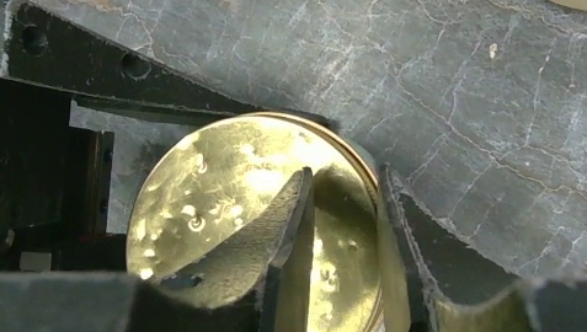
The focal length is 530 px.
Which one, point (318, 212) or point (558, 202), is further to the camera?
point (558, 202)

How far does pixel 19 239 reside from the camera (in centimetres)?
17.2

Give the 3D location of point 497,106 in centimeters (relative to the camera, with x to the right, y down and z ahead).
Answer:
(7.8, -2.3, 19.6)

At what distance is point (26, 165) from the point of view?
0.16 meters

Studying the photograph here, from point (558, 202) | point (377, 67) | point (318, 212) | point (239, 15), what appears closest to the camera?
point (318, 212)

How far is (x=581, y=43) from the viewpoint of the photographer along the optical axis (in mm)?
185

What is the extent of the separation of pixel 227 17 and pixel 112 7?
59 mm

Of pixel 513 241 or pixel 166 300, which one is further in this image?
pixel 513 241

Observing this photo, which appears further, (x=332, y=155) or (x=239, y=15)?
(x=239, y=15)

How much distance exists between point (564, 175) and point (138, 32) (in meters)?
0.19

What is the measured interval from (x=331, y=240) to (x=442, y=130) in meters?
0.08

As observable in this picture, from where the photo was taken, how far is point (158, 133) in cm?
24.6

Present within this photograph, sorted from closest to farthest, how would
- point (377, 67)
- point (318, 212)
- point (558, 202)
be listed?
point (318, 212)
point (558, 202)
point (377, 67)

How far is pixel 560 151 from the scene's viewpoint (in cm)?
18.9

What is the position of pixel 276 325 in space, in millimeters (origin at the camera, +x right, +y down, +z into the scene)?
(-2, 19, 66)

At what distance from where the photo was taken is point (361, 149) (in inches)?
8.33

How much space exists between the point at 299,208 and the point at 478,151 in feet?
0.37

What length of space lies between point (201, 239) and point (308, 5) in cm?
11.1

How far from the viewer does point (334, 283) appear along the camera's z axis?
0.15 m

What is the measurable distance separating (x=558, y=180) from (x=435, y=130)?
0.161 feet

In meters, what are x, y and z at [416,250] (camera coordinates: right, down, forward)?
(0.021, 0.014, 0.089)

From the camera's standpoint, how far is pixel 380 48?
21.1 centimetres

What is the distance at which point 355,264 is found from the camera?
0.15 m
